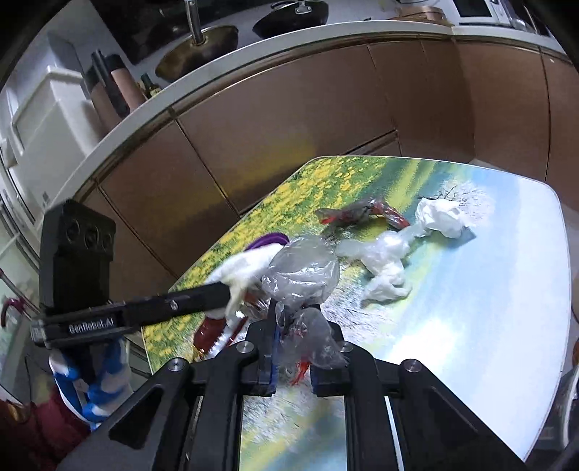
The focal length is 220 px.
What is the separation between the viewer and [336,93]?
49.4 centimetres

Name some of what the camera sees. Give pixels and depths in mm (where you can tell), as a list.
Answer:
- crinkled clear plastic wrapper (302, 277)
- white paper wad (443, 217): 215 mm
- red-and-grey wrapper (362, 214): 292 mm
- twisted clear plastic bag (384, 268)

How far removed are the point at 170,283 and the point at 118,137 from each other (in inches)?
17.46

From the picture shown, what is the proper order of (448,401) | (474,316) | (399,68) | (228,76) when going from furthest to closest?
(399,68) → (228,76) → (474,316) → (448,401)

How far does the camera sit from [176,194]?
0.49 m

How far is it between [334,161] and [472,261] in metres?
0.40

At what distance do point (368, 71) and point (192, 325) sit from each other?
76.1 cm

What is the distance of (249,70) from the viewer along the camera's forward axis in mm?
393

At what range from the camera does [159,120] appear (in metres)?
0.38

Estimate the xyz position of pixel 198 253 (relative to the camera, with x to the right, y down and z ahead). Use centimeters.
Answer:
(-26.9, 1.6, 59.2)

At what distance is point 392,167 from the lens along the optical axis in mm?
386

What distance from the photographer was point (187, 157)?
45.6 cm

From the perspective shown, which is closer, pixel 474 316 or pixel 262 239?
pixel 474 316

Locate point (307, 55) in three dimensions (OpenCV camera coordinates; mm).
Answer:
(33, -485, 412)

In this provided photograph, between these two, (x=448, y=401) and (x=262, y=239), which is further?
(x=262, y=239)

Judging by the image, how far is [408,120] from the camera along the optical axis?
610 mm

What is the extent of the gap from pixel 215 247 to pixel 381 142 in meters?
0.58

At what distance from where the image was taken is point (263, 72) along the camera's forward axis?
0.41 m
